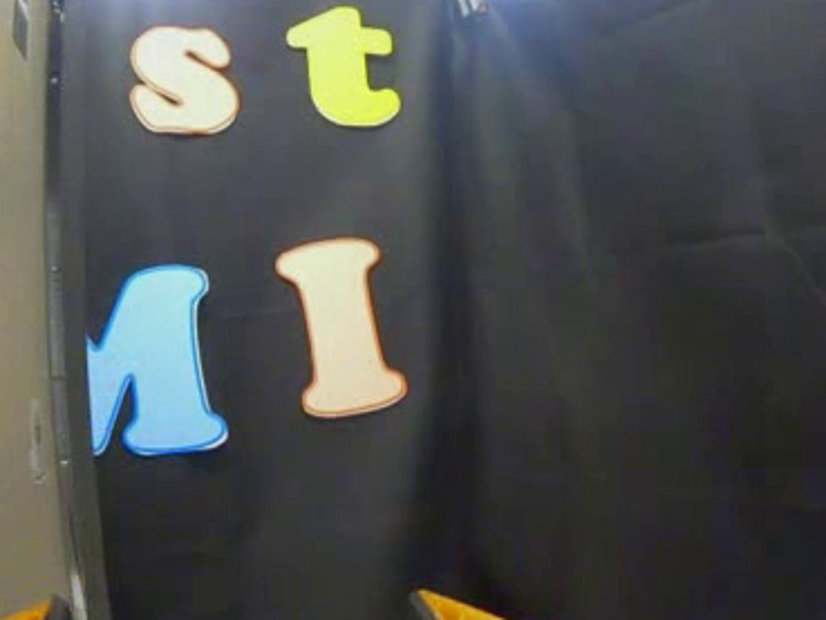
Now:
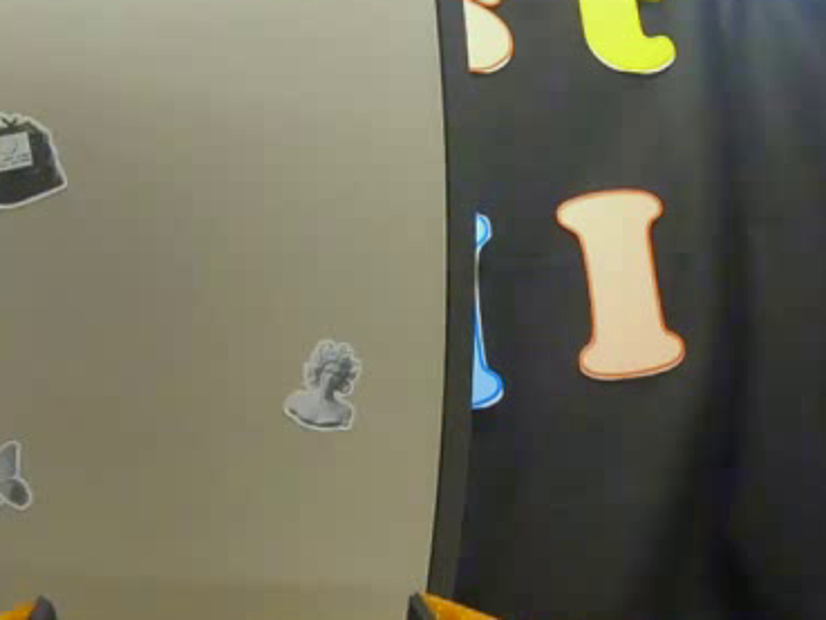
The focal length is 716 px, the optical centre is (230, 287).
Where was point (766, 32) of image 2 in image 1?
[491, 78]
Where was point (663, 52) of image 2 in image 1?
[389, 104]
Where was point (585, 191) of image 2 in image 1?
[304, 242]
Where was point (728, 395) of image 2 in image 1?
[457, 426]
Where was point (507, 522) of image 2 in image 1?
[248, 556]
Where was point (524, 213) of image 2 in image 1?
[243, 266]
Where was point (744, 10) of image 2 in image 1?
[473, 57]
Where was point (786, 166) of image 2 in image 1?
[506, 206]
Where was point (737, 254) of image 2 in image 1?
[458, 292]
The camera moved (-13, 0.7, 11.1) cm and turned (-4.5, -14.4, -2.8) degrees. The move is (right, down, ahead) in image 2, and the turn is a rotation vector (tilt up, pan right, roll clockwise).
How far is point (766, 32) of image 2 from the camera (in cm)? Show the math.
In image 1: (491, 78)
Lens distortion: too large to triangulate
Depth ~ 88.1 cm
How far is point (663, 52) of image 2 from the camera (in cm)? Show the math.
In image 1: (389, 104)
Lens distortion: too large to triangulate
Depth ~ 99.7 cm
